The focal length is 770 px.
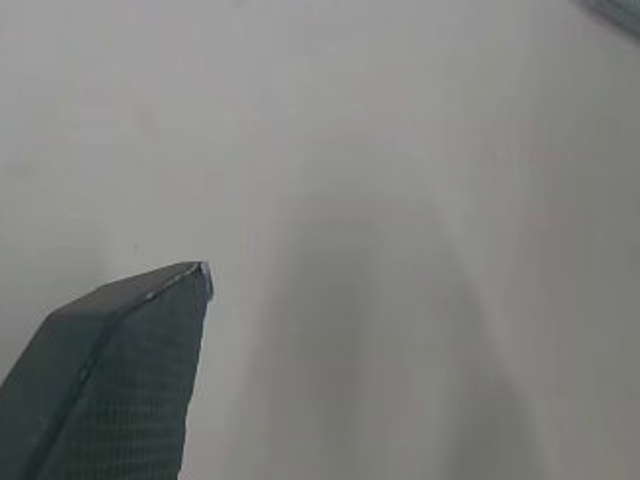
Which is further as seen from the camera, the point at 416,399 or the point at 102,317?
the point at 416,399

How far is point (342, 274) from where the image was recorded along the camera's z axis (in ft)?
0.474

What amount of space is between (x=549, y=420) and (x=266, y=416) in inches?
1.95

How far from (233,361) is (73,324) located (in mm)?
60

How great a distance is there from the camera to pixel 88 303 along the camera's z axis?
0.083 meters

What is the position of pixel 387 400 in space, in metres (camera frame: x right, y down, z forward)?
(0.012, 0.028, 0.134)

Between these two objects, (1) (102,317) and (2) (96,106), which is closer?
(1) (102,317)

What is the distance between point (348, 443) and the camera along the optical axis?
130 mm

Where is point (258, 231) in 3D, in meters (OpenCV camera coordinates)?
(-0.011, -0.002, 0.147)

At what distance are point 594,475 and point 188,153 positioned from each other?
0.097 meters

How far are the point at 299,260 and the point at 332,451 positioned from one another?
0.118 feet

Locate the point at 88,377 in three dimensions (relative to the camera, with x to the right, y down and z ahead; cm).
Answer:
(-2.0, 1.2, 7.0)

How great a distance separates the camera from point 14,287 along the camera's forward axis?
137mm

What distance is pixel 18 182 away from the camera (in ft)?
0.486

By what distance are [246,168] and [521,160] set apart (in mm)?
58

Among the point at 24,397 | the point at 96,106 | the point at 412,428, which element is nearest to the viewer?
the point at 24,397

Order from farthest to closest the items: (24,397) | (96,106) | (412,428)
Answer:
1. (96,106)
2. (412,428)
3. (24,397)

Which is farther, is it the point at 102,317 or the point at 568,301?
the point at 568,301

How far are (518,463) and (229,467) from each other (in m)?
0.049

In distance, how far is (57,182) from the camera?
0.488ft

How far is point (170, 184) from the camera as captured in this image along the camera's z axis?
0.495 feet

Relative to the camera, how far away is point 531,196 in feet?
0.518

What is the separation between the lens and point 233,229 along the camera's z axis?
0.147 meters
